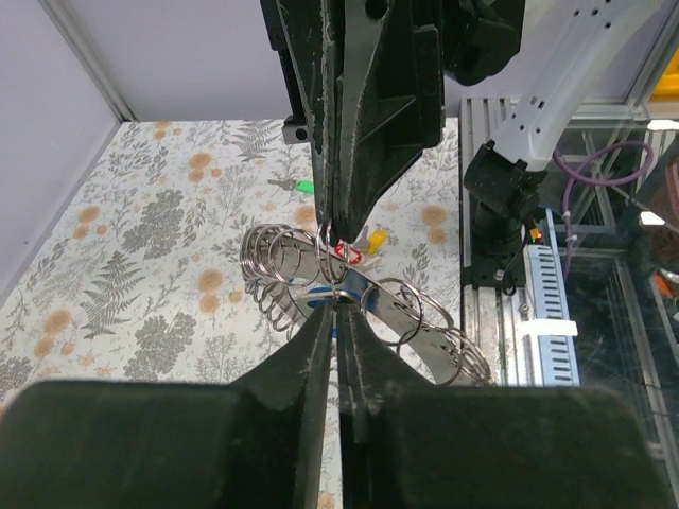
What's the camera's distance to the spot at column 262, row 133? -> It's 80.7 cm away.
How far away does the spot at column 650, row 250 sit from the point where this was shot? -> About 56.5 cm from the camera.
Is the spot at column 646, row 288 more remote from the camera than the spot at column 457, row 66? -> yes
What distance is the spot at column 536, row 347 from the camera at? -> Roughly 50.5 cm from the viewpoint.
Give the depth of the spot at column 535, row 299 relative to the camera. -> It's about 54.0 cm away.
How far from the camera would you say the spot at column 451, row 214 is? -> It's about 63.7 cm away.
